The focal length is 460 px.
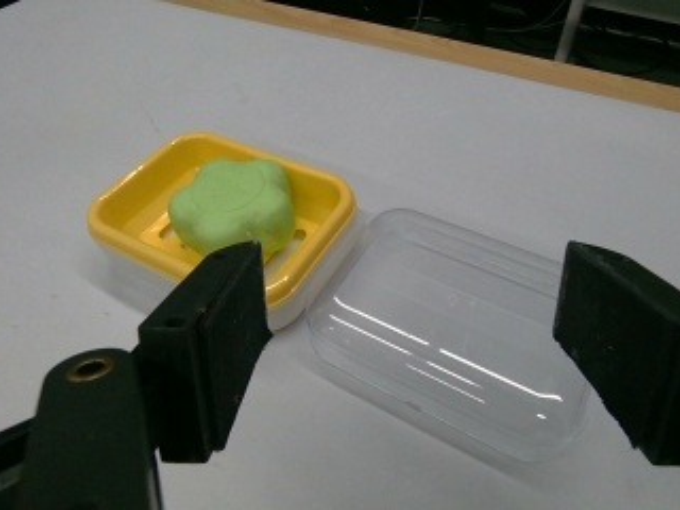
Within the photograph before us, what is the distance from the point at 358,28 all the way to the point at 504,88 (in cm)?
16.7

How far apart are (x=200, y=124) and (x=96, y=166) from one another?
79 mm

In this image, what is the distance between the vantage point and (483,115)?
0.34 m

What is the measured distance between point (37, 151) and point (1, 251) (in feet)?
0.33

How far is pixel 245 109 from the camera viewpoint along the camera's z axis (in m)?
0.37

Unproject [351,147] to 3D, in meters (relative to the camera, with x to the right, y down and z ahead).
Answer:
(0.009, -0.077, 0.329)

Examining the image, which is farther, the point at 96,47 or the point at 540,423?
the point at 96,47

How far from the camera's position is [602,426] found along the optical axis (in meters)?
0.19

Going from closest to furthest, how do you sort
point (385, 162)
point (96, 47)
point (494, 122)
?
point (385, 162)
point (494, 122)
point (96, 47)

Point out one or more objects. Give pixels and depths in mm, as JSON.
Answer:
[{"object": "lid", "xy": [453, 328], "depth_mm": 228}, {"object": "soap dish", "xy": [134, 209], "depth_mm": 275}]

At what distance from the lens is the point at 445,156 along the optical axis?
1.032 feet

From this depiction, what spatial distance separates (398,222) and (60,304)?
0.19m

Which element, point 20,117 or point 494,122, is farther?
point 20,117

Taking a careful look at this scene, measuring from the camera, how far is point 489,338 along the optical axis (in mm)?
222

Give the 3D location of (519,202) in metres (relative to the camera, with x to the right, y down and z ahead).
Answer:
(0.112, -0.032, 0.280)

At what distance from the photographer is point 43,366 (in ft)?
0.78

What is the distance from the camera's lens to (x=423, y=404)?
8.05 inches

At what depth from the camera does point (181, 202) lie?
23.9cm
